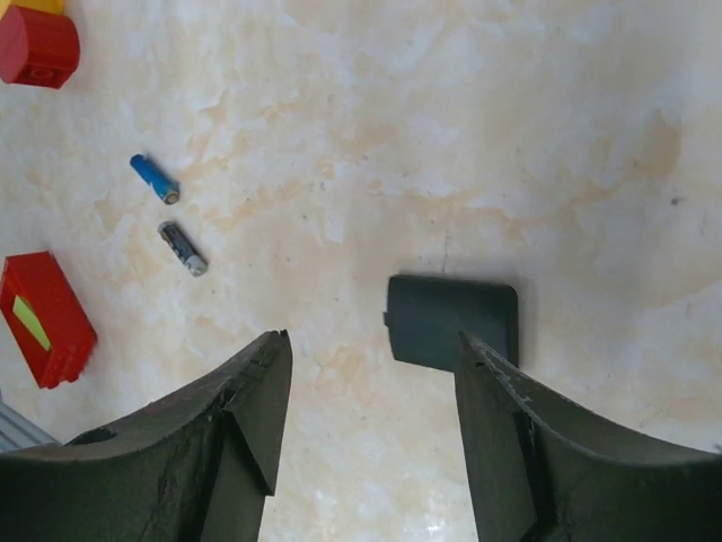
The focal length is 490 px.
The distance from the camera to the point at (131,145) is 327 mm.
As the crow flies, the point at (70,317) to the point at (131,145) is 170 mm.
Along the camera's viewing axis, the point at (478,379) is 110 mm out.
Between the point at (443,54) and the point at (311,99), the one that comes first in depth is the point at (443,54).
